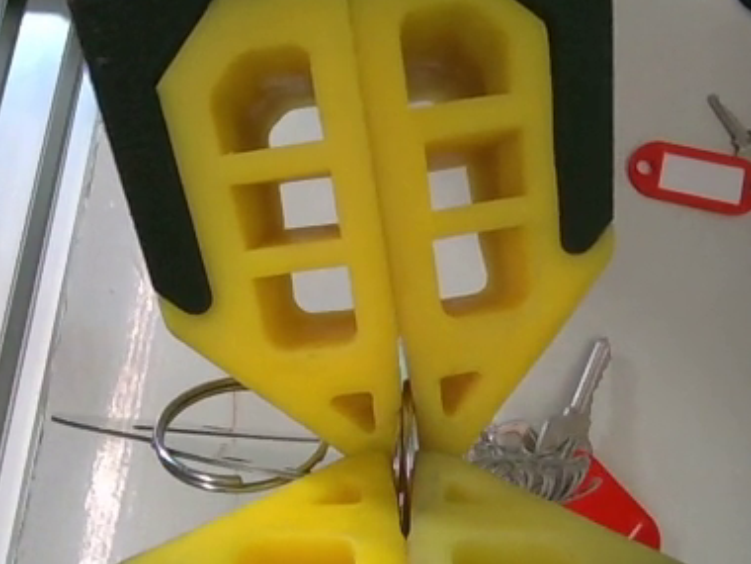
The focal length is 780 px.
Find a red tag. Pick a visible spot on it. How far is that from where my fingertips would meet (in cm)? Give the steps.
Where the fingertips would meet: at (406, 493), depth ≈ 9.4 cm
Red tag: at (678, 175), depth ≈ 28.6 cm
Ahead = object depth - fingertip depth = 28.6 - 9.4 = 19.2 cm
Right of the fingertips ≈ 10.3 cm
Down from the fingertips ≈ -4.9 cm
Straight-line distance = √(ahead² + right² + down²) = √(19.2² + 10.3² + (-4.9)²) = 22.3 cm
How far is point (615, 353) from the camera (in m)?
0.271
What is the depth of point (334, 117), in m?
0.079
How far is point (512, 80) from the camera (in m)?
0.080
